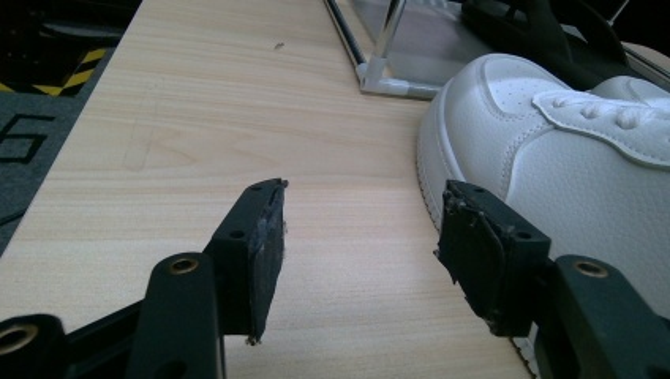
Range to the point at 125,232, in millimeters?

139 mm

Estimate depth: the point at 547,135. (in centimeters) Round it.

14 cm

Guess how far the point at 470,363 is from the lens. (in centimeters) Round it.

13 cm

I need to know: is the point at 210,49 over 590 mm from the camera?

no

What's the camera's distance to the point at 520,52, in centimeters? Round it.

35 cm

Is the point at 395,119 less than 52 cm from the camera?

yes

